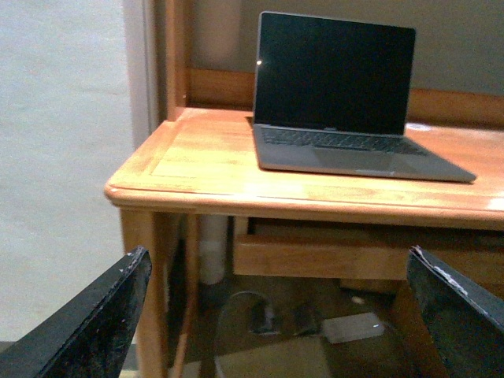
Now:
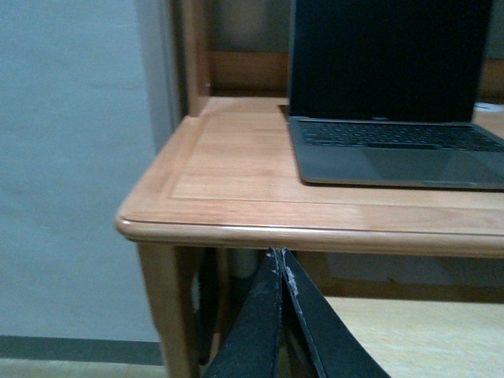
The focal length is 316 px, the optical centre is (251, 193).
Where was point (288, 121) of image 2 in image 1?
[253, 128]
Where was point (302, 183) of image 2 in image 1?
[261, 169]
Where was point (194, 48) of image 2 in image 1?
[174, 62]
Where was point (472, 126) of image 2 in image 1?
[402, 138]
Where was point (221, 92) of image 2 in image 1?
[196, 104]
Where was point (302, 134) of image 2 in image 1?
[264, 136]
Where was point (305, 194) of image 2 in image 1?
[262, 177]
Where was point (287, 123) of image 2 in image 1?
[251, 129]
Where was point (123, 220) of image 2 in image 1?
[111, 188]
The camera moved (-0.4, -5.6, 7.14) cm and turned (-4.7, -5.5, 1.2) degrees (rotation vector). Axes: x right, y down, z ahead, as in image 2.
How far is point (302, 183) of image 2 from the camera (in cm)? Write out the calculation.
Same point in image 1: (261, 169)
Lens distortion: small
Without the rotation = (261, 169) rotated by (4.7, 5.5, -1.2) degrees = (291, 142)
Disparity in y = 142 − 183 = -41 px
Pixels from centre = 142 − 193 = -51 px
Depth = (focal length × move down − pixels from centre × move ahead) / disparity = (316 × (-5.6) − (-51) × 7.14) / (-41) = (-1769.6 − (-364.14)) / (-41) = -1405.46 / (-41) = 34.3 cm
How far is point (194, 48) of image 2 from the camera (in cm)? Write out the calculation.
Same point in image 1: (174, 62)
Lens distortion: small
Without the rotation = (174, 62) rotated by (4.7, 5.5, -1.2) degrees = (200, 35)
Disparity in y = 35 − 48 = -13 px
Pixels from centre = 35 − 193 = -158 px
Depth = (focal length × move down − pixels from centre × move ahead) / disparity = (316 × (-5.6) − (-158) × 7.14) / (-13) = (-1769.6 − (-1128.12)) / (-13) = -641.48 / (-13) = 49.3 cm
